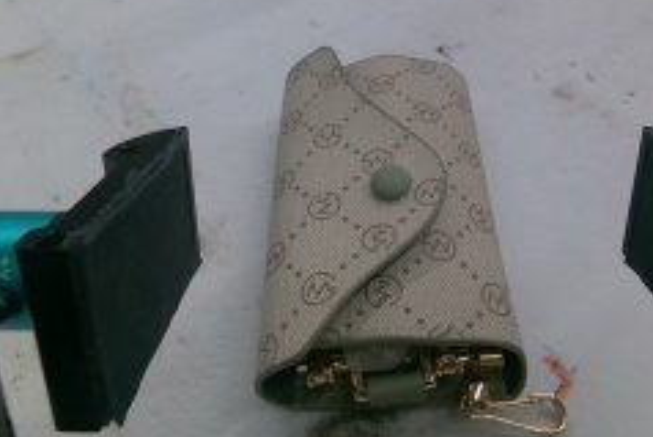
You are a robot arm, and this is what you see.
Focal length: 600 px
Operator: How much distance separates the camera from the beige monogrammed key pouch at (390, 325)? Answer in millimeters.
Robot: 132 mm.
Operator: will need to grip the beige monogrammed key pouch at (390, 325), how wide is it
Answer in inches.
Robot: 2.3 in.
